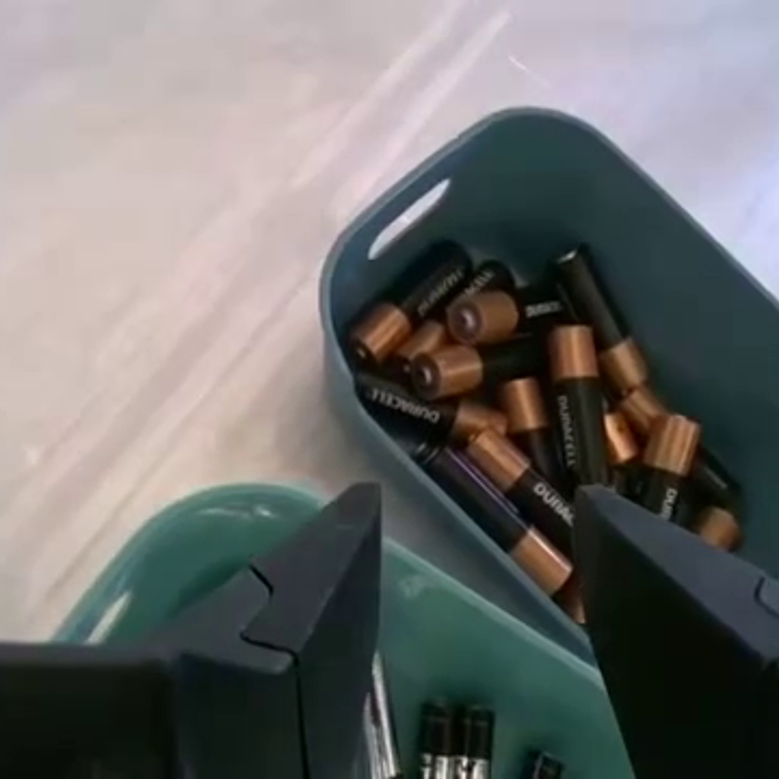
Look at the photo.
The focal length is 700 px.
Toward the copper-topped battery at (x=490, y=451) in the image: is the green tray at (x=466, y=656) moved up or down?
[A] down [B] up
[B]
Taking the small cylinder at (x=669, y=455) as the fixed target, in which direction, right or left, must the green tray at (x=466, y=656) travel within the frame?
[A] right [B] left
[A]
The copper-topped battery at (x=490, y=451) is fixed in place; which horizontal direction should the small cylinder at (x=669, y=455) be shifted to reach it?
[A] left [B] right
[A]
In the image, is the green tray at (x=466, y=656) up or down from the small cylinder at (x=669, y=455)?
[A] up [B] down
[B]
